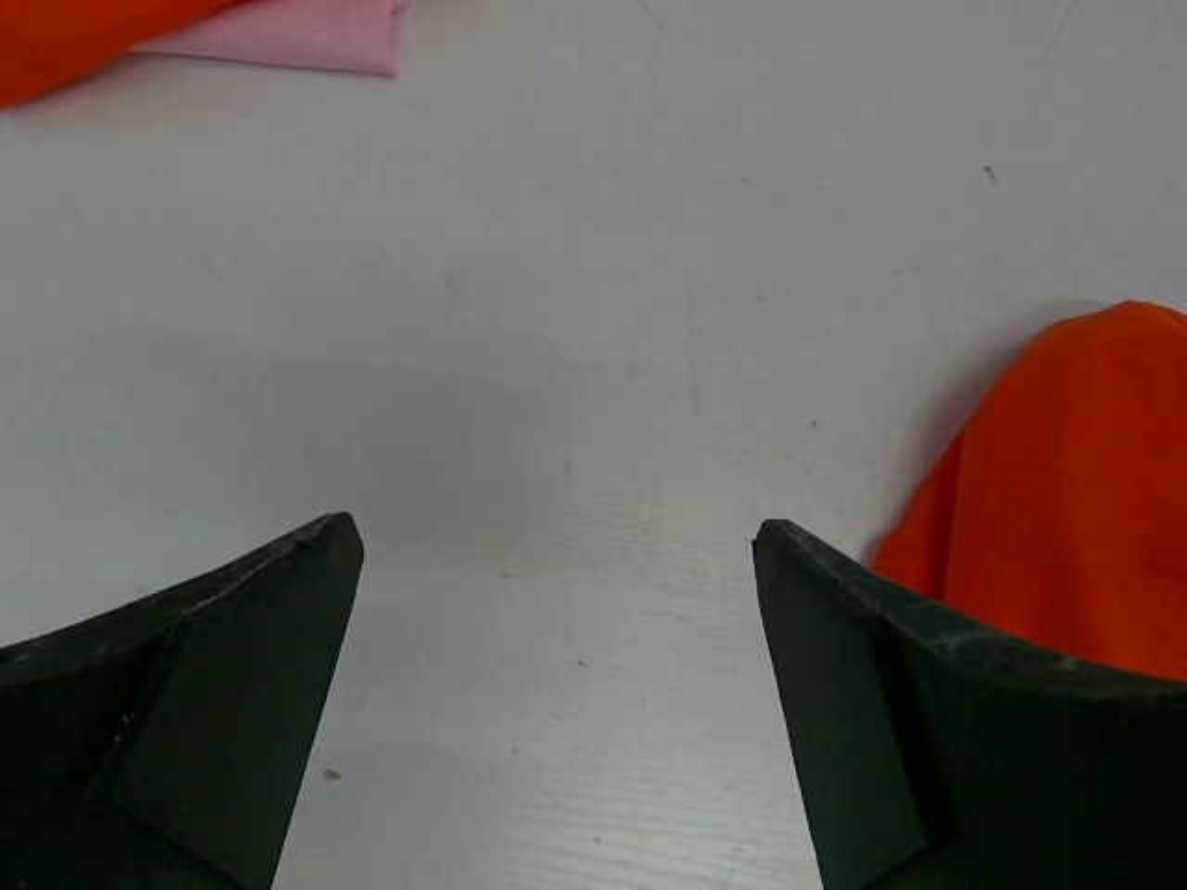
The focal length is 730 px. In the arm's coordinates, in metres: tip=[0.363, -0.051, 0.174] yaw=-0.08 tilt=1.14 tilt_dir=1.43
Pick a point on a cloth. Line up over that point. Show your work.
Cloth: at (56, 41)
Where the gripper would land: (524, 586)
Gap right in the picture ≈ -0.203 m
Gap up in the picture ≈ 0.222 m
Picture right, in the arm's axes = (cos(yaw), sin(yaw)) = (cos(-0.08), sin(-0.08)) = (0.997, -0.080)
Picture up, in the arm's axes = (-sin(yaw), cos(yaw)) = (0.080, 0.997)
Move = gap right × picture right + gap up × picture up = -0.203 × (0.997, -0.080) + 0.222 × (0.080, 0.997) = (-0.185, 0.238) m
New position = tip + move = (0.363, -0.051) + (-0.185, 0.238) = (0.178, 0.187) m
Distance to move = √((-0.185)² + 0.238²) = 0.301 m
Already lined up (within 0.02 m)? 0.301 ≥ 0.02, so no
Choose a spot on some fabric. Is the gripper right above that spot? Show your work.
Fabric: at (1045, 527)
Where the gripper would land: (524, 586)
Gap right in the picture ≈ 0.190 m
Gap up in the picture ≈ 0.019 m
Picture right, in the arm's axes = (cos(yaw), sin(yaw)) = (cos(-0.08), sin(-0.08)) = (0.997, -0.080)
Picture up, in the arm's axes = (-sin(yaw), cos(yaw)) = (0.080, 0.997)
Move = gap right × picture right + gap up × picture up = 0.190 × (0.997, -0.080) + 0.019 × (0.080, 0.997) = (0.191, 0.004) m
New position = tip + move = (0.363, -0.051) + (0.191, 0.004) = (0.554, -0.047) m
Distance to move = √(0.191² + 0.004²) = 0.191 m
Lined up (within 0.02 m)? 0.191 ≥ 0.02, so no
